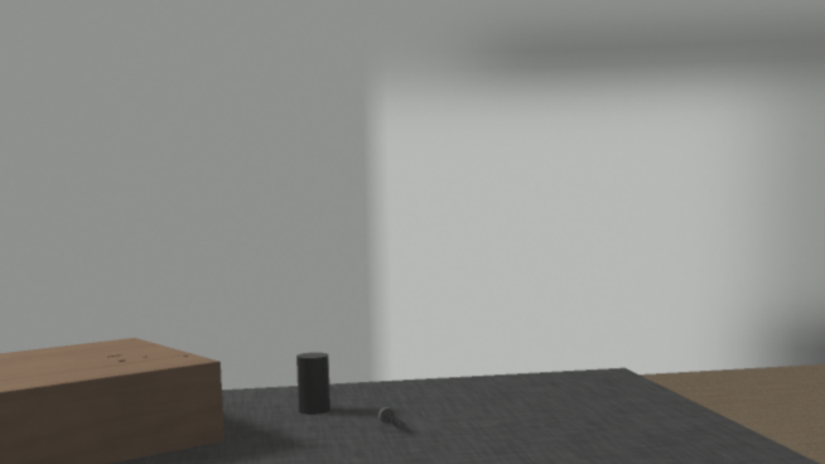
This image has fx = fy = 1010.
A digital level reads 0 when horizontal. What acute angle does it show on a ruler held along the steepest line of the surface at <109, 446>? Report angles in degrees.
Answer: 90°.
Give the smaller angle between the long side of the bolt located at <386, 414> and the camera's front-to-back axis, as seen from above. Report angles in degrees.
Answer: 19°.
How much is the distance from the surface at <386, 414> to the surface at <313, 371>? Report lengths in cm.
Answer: 7.2 cm.
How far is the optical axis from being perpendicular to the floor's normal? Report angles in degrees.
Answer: 3°.
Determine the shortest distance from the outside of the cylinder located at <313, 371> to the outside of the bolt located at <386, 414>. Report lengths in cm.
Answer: 5.5 cm.
